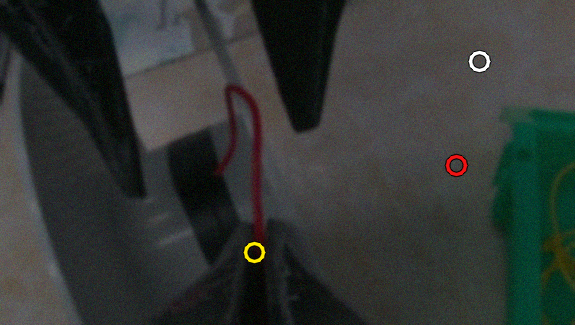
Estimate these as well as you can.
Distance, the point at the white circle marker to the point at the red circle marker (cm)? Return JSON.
{"value_cm": 8}

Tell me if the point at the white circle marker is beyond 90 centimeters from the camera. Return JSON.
{"value": false}

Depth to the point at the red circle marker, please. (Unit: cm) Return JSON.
{"value_cm": 35}

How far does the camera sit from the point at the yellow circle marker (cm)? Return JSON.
{"value_cm": 12}

